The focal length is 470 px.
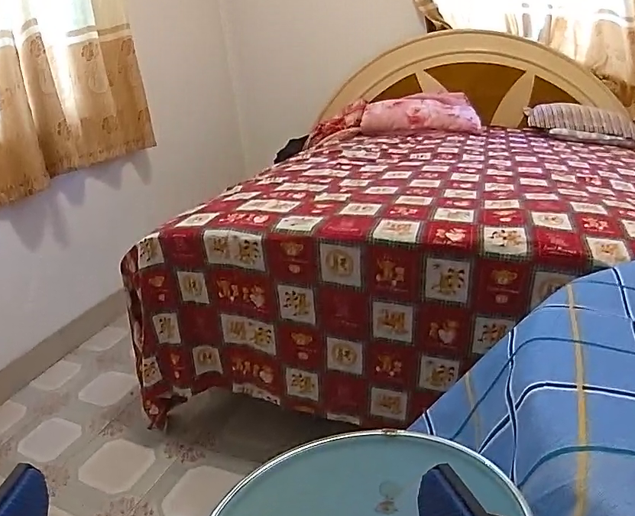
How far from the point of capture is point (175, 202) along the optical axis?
239.7cm

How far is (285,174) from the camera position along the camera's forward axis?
1476 millimetres

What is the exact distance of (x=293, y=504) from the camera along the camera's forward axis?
0.335 metres

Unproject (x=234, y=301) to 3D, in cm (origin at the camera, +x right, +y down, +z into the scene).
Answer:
(-17.5, 9.2, 99.3)

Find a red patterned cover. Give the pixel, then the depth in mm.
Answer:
[423, 265], 813 mm

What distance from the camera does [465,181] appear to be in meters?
1.196

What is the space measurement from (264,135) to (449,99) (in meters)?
1.236

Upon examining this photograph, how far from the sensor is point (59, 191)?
5.489 feet

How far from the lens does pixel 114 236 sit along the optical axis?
197.6 centimetres

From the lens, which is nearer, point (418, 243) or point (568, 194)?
point (418, 243)

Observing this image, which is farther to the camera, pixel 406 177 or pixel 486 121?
pixel 486 121

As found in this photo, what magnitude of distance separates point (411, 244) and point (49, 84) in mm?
1415

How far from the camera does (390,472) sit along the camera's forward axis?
35.0 cm

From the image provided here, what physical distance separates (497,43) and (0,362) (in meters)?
2.831

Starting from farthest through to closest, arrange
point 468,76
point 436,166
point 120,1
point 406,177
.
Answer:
point 468,76, point 120,1, point 436,166, point 406,177

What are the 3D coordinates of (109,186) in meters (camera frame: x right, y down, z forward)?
(-0.906, -0.343, 1.948)

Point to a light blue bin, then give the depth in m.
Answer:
[385,472], 0.351 m

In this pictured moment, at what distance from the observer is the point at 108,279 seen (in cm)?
194.9

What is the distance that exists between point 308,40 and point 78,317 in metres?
2.059
